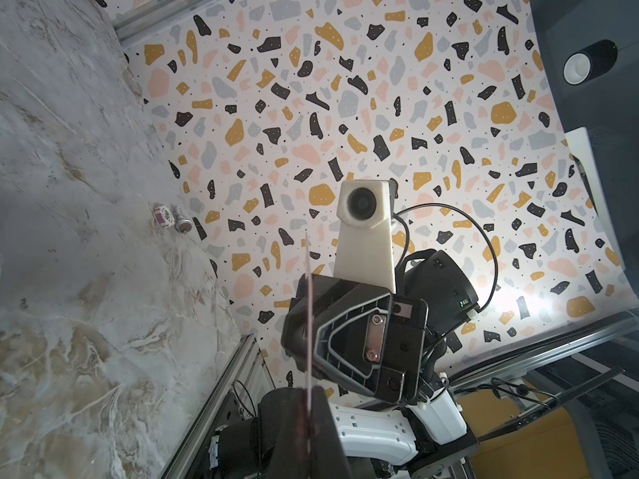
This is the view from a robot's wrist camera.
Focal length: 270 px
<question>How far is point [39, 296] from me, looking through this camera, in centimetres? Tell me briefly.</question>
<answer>Measured from the camera, point [39, 296] is 22.1 cm away.</answer>
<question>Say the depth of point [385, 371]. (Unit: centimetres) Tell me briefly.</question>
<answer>Along the camera's viewing axis, point [385, 371] is 17.8 cm out.</answer>
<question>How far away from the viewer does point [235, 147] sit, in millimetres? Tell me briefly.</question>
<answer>Along the camera's viewing axis, point [235, 147] is 664 mm out.</answer>
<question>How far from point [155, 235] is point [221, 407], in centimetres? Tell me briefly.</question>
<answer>Going straight from point [221, 407] to point [155, 235] covers 27.7 cm.</answer>
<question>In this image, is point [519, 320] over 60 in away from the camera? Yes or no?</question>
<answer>no</answer>
